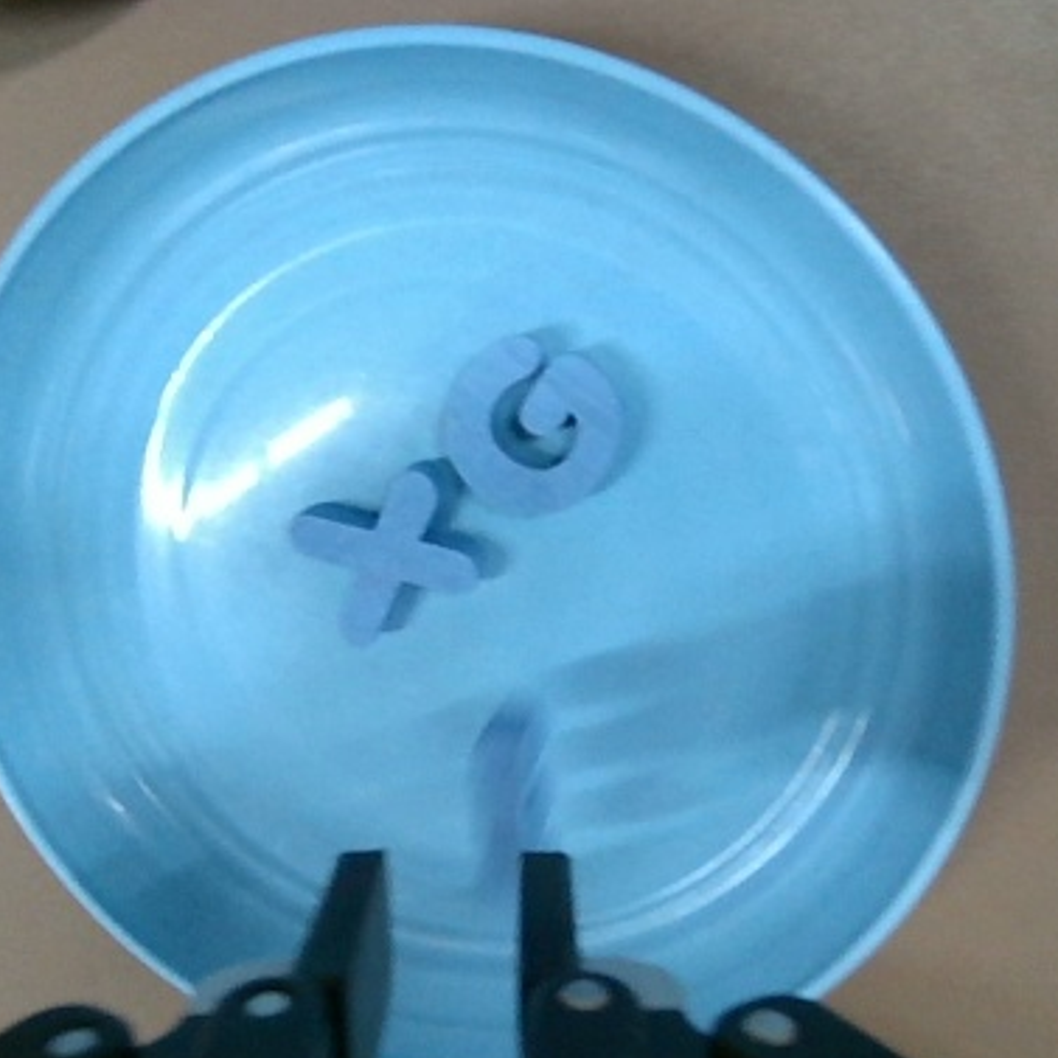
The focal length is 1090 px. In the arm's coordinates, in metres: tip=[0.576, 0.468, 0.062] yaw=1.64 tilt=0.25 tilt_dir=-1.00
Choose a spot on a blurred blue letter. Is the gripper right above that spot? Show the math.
Blurred blue letter: pixel (506, 775)
Going straight down, the gripper lands at: (524, 750)
Gap right in the picture: about -0.004 m
Gap up in the picture: about -0.006 m
Picture right, in the arm's axes = (cos(yaw), sin(yaw)) = (cos(1.64), sin(1.64)) = (-0.069, 0.998)
Picture up, in the arm's axes = (-sin(yaw), cos(yaw)) = (-0.998, -0.069)
Move = gap right * picture right + gap up * picture up = -0.004 * (-0.069, 0.998) + (-0.006) * (-0.998, -0.069) = (0.006, -0.004) m
Target = tip + move = (0.576, 0.468) + (0.006, -0.004) = (0.582, 0.464) m
Distance to move = sqrt(0.006^2 + (-0.004)^2) = 0.007 m
Lined up (within 0.02 m)? 0.007 < 0.02, so yes
